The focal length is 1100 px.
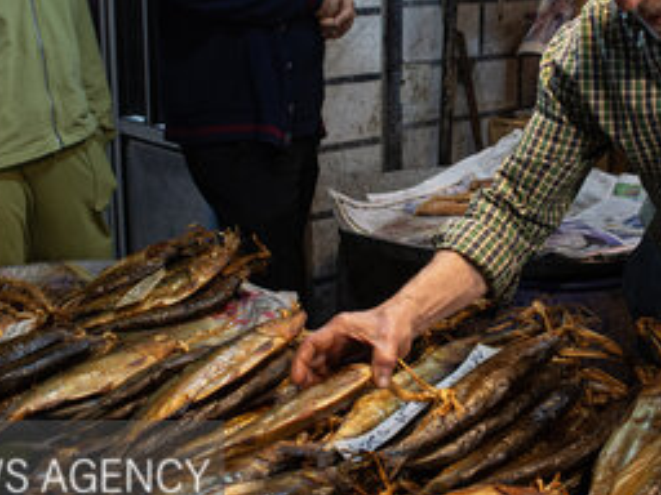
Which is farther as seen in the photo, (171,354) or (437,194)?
(437,194)

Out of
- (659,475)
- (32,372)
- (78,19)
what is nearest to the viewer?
(659,475)

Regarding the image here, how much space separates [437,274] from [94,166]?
1.85 metres

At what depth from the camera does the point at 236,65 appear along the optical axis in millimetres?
4009

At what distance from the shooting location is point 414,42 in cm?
567

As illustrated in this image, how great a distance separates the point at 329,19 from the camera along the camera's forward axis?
13.7 feet

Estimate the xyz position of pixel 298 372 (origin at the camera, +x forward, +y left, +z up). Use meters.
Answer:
(2.31, 0.06, -0.26)

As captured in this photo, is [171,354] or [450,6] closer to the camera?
[171,354]

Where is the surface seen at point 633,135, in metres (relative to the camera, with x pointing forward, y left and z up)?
(2.34, -0.66, 0.24)

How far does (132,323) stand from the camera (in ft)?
8.69

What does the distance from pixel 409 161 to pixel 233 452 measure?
152 inches

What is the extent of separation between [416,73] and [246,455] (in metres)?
3.92

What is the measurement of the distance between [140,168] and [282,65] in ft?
7.09

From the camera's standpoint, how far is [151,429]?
216 cm

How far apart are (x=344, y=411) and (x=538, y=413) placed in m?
0.38

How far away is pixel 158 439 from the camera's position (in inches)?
84.0

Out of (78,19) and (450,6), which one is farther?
(450,6)

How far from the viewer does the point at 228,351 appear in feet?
7.72

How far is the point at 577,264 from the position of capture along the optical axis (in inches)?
141

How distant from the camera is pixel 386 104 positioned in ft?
18.3

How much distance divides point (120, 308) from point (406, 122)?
10.7 ft

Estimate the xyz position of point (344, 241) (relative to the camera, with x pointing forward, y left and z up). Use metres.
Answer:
(4.14, -0.06, 0.03)

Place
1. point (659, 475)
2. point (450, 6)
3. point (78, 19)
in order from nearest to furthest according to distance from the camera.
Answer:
point (659, 475)
point (78, 19)
point (450, 6)
